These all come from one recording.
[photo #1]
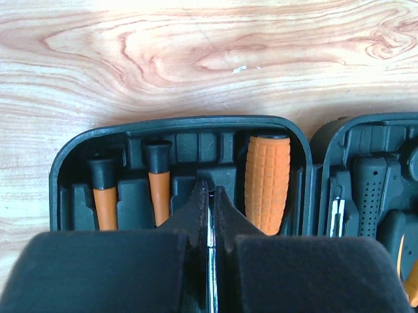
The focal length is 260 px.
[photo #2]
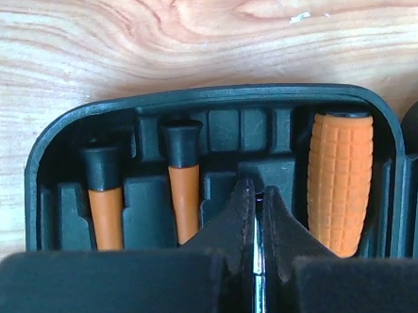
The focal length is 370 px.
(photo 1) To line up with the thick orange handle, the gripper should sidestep left.
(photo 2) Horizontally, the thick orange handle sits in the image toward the left.
